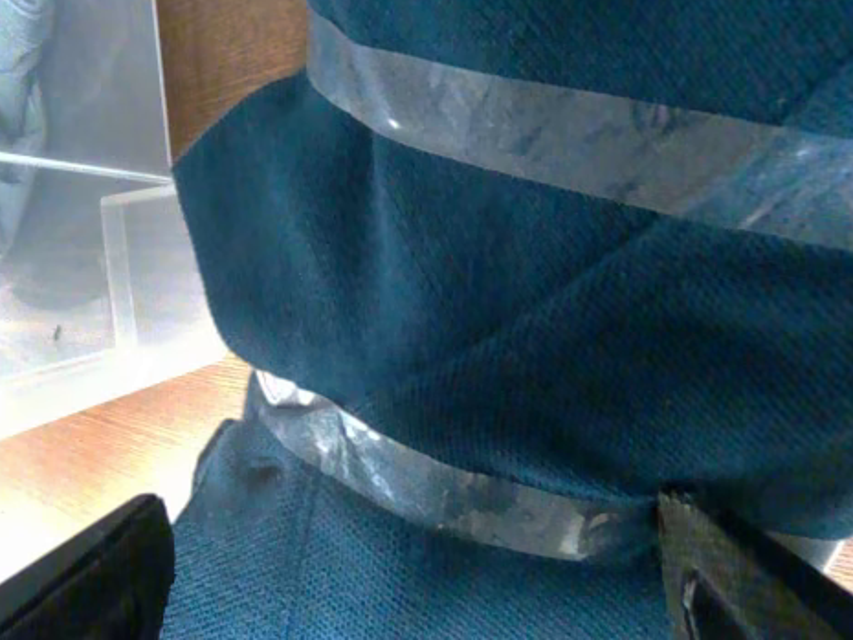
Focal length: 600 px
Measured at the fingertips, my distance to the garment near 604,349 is 4.4 cm.
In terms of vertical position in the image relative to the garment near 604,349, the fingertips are further down.
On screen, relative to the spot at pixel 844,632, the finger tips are higher.
